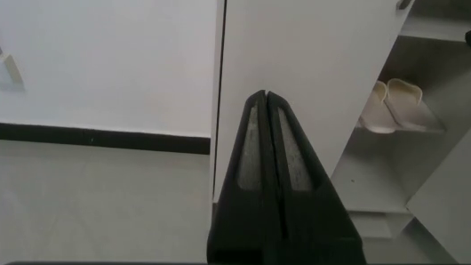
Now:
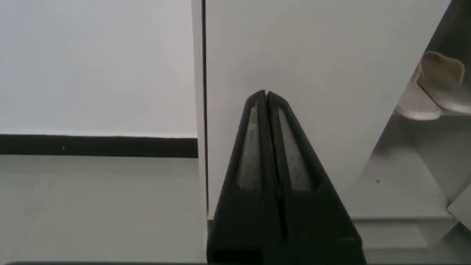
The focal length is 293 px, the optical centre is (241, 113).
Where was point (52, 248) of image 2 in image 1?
[86, 220]
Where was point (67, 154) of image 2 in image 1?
[95, 145]
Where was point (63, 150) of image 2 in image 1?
[92, 142]
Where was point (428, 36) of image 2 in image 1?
[377, 77]
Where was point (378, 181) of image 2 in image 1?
[352, 181]
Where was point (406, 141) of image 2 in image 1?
[380, 149]
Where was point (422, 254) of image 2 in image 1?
[386, 243]
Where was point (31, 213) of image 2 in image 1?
[67, 192]
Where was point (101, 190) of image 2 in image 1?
[124, 177]
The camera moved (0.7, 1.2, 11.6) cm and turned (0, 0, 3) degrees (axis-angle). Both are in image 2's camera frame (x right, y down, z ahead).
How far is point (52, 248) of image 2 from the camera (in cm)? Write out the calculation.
In image 1: (86, 220)
Lens distortion: small
Corrected for the turn = (86, 220) rotated by (0, 0, -3) degrees = (92, 228)
Shift in x = 92 − 52 = 40 px
Pixels from centre = 92 − 241 = -149 px
Depth = (focal length × move right − pixels from centre × move ahead) / shift = (293 × 0.7 − (-149) × 11.6) / 40 = (205.1 − (-1728.4)) / 40 = 1933.5 / 40 = 48.3 cm
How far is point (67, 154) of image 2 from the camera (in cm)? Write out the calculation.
In image 1: (95, 145)
Lens distortion: small
Corrected for the turn = (95, 145) rotated by (0, 0, -3) degrees = (97, 153)
Shift in x = 97 − 67 = 30 px
Pixels from centre = 97 − 241 = -144 px
Depth = (focal length × move right − pixels from centre × move ahead) / shift = (293 × 0.7 − (-144) × 11.6) / 30 = (205.1 − (-1670.4)) / 30 = 1875.5 / 30 = 62.5 cm
